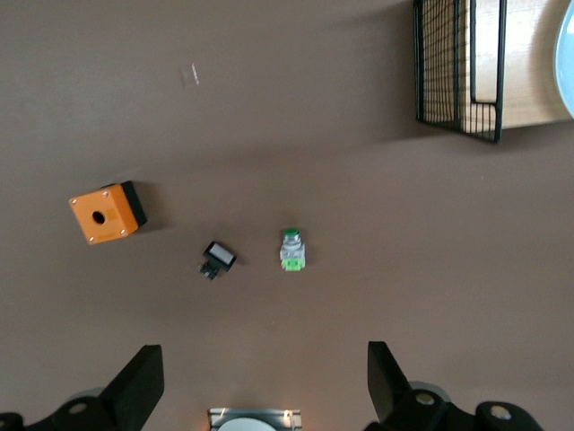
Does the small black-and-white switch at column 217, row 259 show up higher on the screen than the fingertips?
yes

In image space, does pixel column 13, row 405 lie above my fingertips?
no

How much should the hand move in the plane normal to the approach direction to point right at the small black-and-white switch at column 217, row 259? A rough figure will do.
left by 11 cm and down by 4 cm

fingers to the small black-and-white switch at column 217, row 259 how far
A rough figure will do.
42 cm

